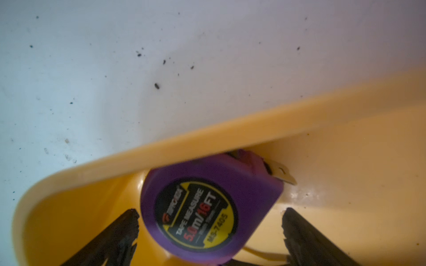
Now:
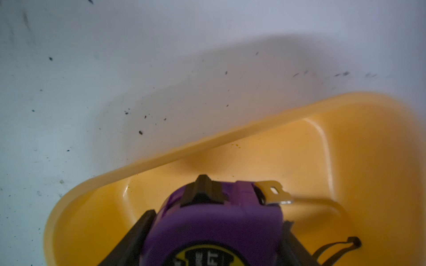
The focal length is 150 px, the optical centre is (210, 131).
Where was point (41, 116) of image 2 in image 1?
[41, 54]
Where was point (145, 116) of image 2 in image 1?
[164, 61]
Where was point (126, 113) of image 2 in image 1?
[139, 55]
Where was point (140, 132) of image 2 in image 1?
[157, 85]
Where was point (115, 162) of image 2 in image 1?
[124, 125]
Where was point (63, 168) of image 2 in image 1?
[68, 125]
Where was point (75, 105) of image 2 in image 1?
[76, 40]
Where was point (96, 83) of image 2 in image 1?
[101, 6]
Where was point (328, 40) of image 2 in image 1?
out of view
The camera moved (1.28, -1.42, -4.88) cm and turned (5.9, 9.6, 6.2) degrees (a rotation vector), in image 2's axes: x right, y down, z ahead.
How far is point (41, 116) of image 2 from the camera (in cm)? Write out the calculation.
Same point in image 1: (41, 54)
Lens distortion: small, but non-square pixels can throw off triangulation
Depth by eye ≈ 13.9 cm
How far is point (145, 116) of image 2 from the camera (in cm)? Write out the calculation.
Same point in image 1: (164, 61)
Lens distortion: small
With the camera's turn undone = (164, 61) rotated by (-5.9, -9.6, -6.2) degrees = (130, 82)
Parallax in y = 82 - 116 = -34 px
Pixels from centre = 82 - 131 = -49 px
Depth = (focal length × move down - pixels from centre × move ahead) / parallax = (150 × (-1.42) - (-49) × (-4.88)) / (-34) = (-213 - 239.12) / (-34) = -452.12 / (-34) = 13.3 cm
